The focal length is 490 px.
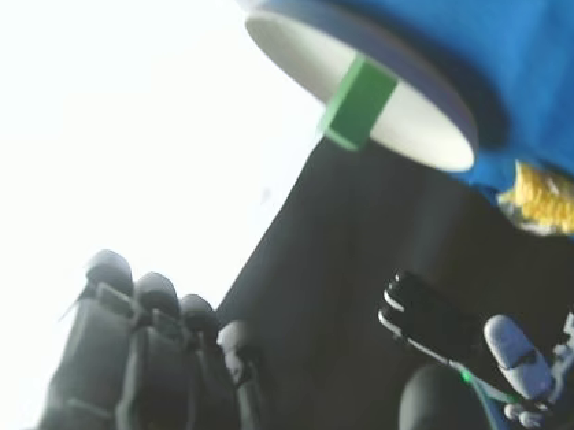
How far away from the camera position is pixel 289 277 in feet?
1.88

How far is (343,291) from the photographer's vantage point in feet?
1.84

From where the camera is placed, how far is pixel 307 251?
0.58 m

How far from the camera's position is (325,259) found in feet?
1.88

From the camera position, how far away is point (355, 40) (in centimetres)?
22.2

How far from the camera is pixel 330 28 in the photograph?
225 mm

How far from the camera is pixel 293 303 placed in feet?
1.85
